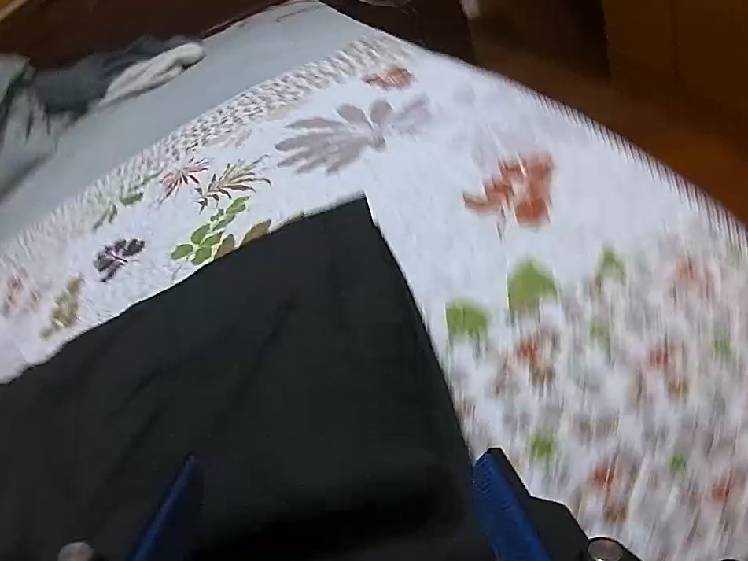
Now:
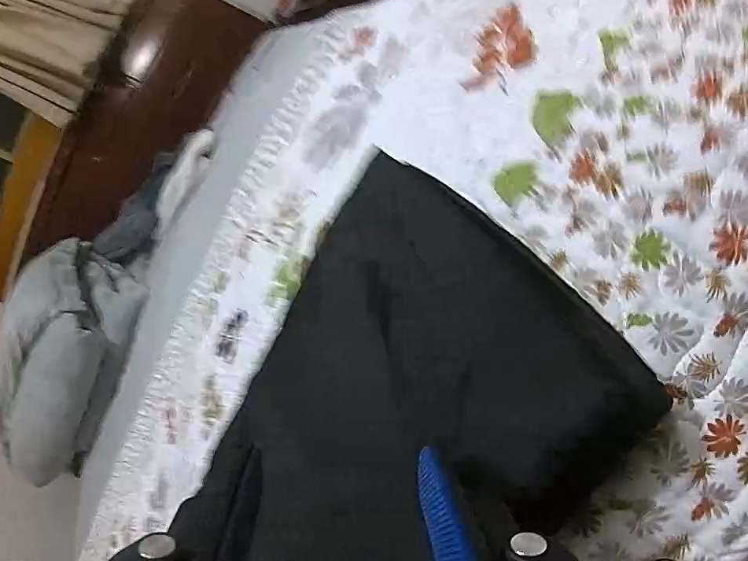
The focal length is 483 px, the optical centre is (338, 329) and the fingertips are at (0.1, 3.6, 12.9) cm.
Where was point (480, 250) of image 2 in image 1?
[398, 348]
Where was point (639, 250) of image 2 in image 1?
[533, 444]
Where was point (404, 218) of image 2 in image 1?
[348, 274]
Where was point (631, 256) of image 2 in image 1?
[526, 445]
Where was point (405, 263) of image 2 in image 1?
[323, 311]
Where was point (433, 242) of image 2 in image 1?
[362, 313]
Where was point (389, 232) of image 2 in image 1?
[324, 274]
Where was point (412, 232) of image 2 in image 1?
[348, 291]
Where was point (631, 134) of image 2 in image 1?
[581, 355]
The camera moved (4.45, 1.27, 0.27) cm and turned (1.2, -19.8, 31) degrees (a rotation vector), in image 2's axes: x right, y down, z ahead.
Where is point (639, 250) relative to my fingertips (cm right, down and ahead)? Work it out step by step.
In image 1: (533, 444)
Lens distortion: too large to triangulate
Depth by eye ≈ 13.6 cm
Right of the camera ≈ 10.0 cm
Down from the camera ≈ -2.6 cm
From the fingertips = (right, down, depth) − fingertips = (10.0, -2.6, 13.6) − (0.1, 3.6, 12.9) = (9.9, -6.2, 0.7) cm
Would closing now pinch that exact spot? no
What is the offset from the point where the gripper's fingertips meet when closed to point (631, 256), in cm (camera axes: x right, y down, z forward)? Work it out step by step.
In image 1: (526, 445)
Lens distortion: too large to triangulate
Depth by eye ≈ 13.9 cm
Right of the camera ≈ 9.9 cm
Down from the camera ≈ -2.5 cm
From the fingertips = (right, down, depth) − fingertips = (9.9, -2.5, 13.9) − (0.1, 3.6, 12.9) = (9.8, -6.1, 1.0) cm
Would closing now pinch that exact spot? no
